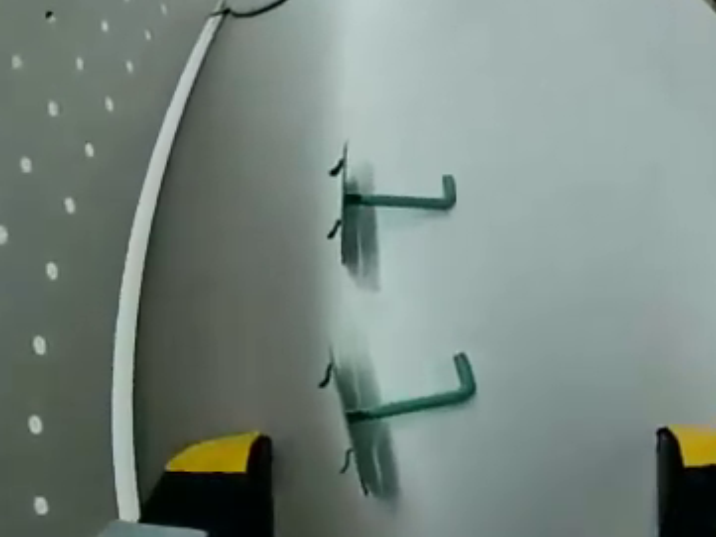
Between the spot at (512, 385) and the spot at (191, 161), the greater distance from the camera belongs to the spot at (191, 161).
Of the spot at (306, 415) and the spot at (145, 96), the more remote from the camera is the spot at (145, 96).
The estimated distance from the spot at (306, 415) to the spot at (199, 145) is 14.1 centimeters.
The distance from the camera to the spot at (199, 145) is 19.7 centimeters.
